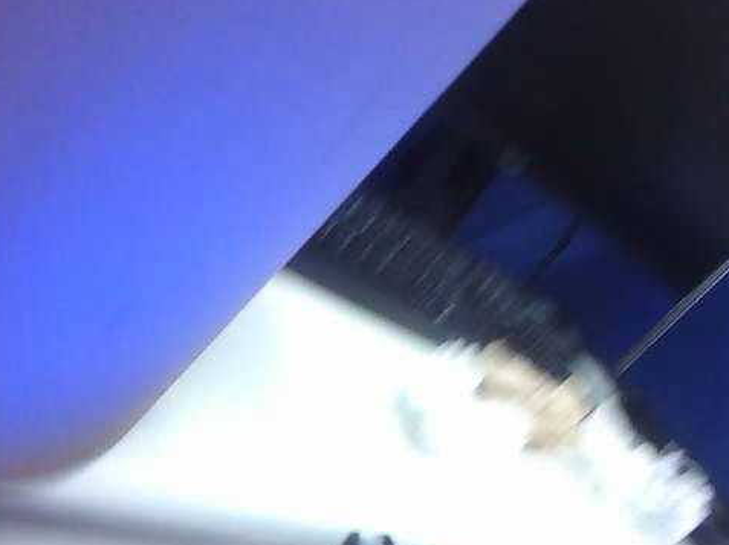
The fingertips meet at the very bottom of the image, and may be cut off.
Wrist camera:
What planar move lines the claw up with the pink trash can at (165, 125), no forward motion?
5.6 centimetres left, 2.8 centimetres up.
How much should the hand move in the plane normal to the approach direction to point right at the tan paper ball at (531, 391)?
7.8 centimetres right, 26.2 centimetres down.
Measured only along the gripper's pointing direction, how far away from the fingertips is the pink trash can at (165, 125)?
9.5 centimetres.
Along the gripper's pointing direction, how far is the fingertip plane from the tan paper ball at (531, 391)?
35.2 centimetres.
